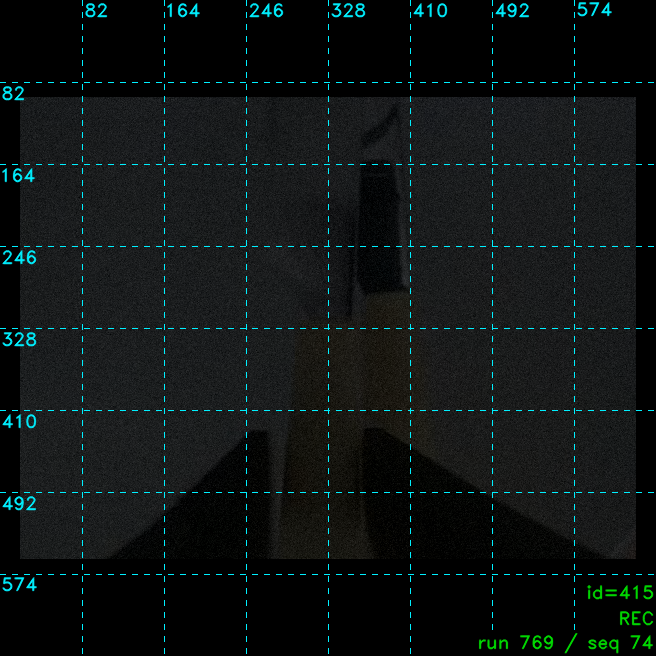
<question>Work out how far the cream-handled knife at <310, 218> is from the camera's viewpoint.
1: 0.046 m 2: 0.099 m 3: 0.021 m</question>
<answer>2: 0.099 m</answer>
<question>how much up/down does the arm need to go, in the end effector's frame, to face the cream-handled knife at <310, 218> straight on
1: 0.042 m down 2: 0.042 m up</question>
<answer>2: 0.042 m up</answer>
